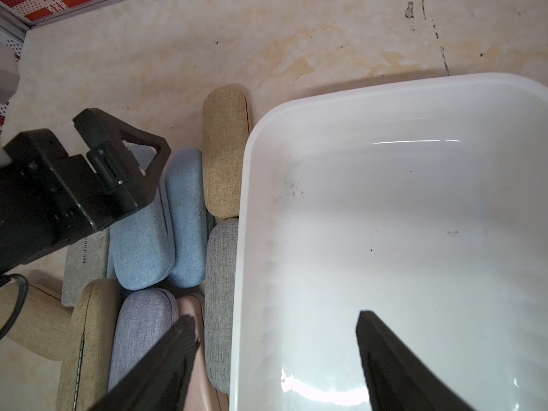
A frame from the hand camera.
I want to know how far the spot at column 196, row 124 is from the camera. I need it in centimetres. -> The depth is 34 centimetres.
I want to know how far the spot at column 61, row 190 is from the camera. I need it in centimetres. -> The depth is 15 centimetres.
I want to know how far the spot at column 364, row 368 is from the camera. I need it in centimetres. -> The depth is 9 centimetres.
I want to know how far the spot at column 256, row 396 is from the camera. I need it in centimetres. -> The depth is 22 centimetres.
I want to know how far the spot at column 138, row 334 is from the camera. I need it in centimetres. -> The depth is 23 centimetres.
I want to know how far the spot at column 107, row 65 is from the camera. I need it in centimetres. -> The depth is 42 centimetres.
